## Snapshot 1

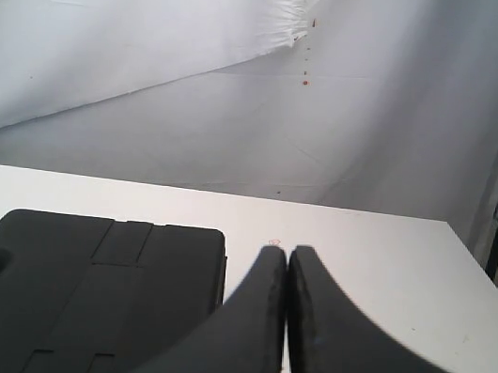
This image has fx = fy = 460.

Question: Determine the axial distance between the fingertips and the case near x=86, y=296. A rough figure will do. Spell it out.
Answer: two hundred ten millimetres

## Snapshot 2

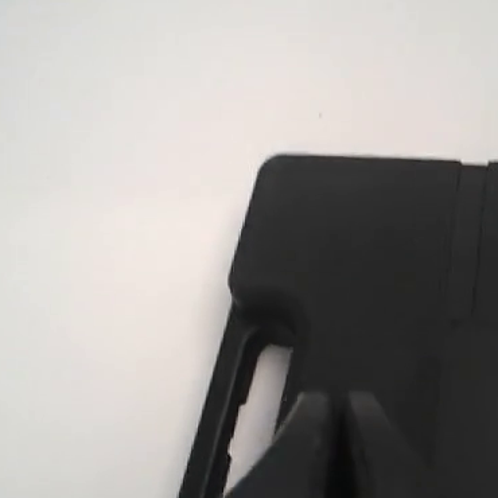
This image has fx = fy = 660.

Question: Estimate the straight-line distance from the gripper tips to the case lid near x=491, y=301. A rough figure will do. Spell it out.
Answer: one hundred seventy-three millimetres

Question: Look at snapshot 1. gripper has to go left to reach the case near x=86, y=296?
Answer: yes

